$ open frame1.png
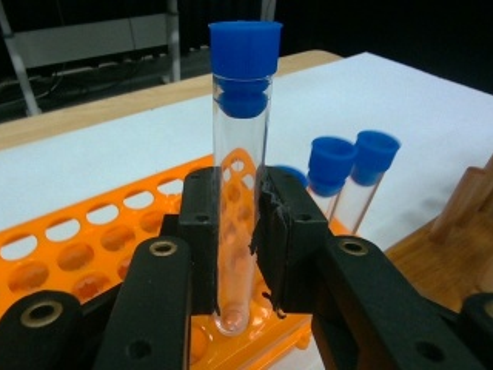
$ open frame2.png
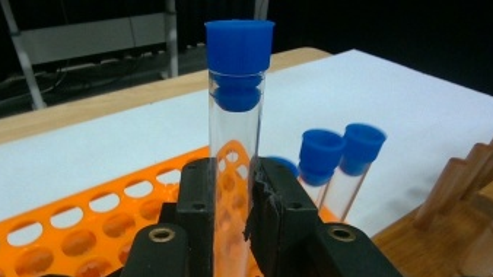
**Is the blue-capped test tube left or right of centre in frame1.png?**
Right

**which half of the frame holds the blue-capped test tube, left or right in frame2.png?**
Right

